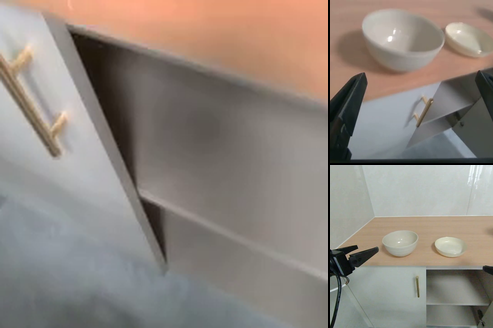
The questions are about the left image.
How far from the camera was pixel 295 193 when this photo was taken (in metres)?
0.57

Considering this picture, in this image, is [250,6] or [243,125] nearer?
[250,6]

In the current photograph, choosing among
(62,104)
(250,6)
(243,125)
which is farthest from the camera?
(243,125)

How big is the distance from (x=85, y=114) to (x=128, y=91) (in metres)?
0.22

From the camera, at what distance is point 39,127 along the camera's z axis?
47.2cm

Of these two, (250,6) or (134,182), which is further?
(134,182)

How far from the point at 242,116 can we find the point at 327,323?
339 millimetres

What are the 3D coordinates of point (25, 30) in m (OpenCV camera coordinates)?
(-0.103, -0.099, 0.366)

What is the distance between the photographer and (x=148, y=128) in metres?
0.64

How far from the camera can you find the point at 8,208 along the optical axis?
108.0cm

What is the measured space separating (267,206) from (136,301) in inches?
18.37

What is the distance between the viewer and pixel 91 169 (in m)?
0.57

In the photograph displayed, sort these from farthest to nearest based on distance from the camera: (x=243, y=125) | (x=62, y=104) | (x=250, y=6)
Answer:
(x=243, y=125) → (x=62, y=104) → (x=250, y=6)

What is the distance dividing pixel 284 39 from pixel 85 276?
0.83 meters

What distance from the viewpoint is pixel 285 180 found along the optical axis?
58.1 cm

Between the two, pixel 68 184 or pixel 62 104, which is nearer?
pixel 62 104

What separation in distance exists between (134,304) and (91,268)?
0.375 feet

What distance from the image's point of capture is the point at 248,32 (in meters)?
0.23

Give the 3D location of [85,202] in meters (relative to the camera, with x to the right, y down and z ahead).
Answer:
(-0.113, 0.056, 0.713)

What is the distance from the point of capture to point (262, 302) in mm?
767

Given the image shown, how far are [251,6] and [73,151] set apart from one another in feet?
1.13

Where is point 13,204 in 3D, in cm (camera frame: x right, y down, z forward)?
(-33.2, 8.9, 107.9)

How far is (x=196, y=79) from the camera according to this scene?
26.04 inches
